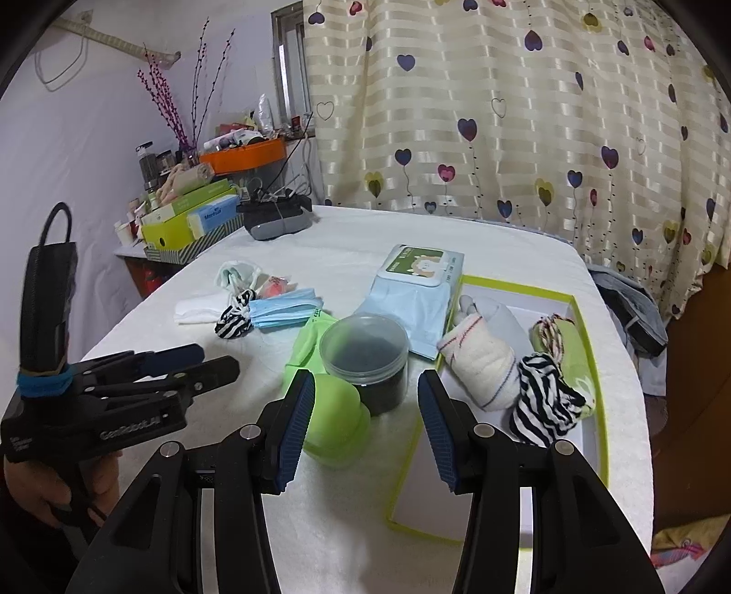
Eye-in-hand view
Is the green-rimmed tray near (590, 347) further back in the scene than the lime lid near (336, 421)? Answer: Yes.
Give me the direct distance from the lime lid near (336, 421) to the dark lidded jar near (366, 354). Answer: 0.059 meters.
From the camera, how far is the dark lidded jar near (366, 354)? Answer: 0.209 meters.
